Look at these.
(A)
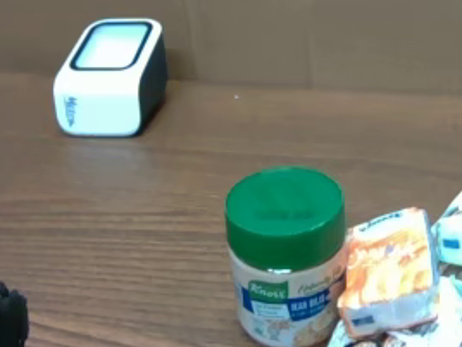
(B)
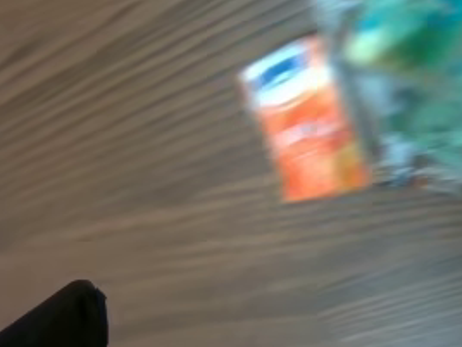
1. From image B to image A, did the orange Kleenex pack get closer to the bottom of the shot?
Yes.
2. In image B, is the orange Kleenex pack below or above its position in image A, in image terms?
Above.
